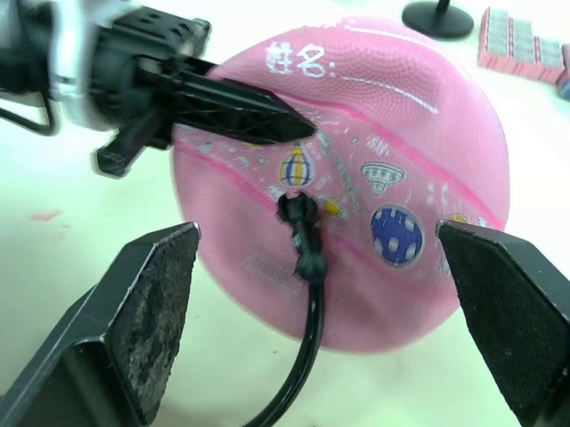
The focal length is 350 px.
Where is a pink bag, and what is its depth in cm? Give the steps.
Location: (406, 155)
Edges: (260, 316), (423, 36)
Size in the image = √((423 − 260)² + (316 − 36)²) = 324 px
True size ≈ 14.8 cm
Depth = focal length × true size / size in the image = 350 × 14.8 / 324 = 16.0 cm
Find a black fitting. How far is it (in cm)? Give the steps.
Location: (297, 211)
Edges: (295, 196), (310, 283)
Size in the image = √((310 − 295)² + (283 − 196)²) = 88 px
True size ≈ 4.2 cm
Depth = focal length × true size / size in the image = 350 × 4.2 / 88 = 16.7 cm
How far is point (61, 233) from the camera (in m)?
0.274
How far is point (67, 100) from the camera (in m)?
0.161
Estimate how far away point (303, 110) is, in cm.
18.0
